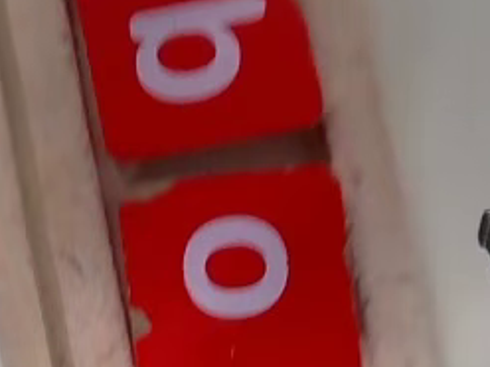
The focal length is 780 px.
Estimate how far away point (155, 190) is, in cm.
12.0
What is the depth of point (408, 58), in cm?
12.9
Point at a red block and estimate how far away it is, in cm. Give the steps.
Location: (238, 275)
Endpoints: (130, 299), (348, 272)
Span in the image = √((348 − 130)² + (299 − 272)²) = 220 px
Real span ≈ 3.2 cm
Distance from the camera = focal length × real span ÷ span in the image = 780 × 3.2 ÷ 220 = 11.3 cm
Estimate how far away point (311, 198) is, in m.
0.114
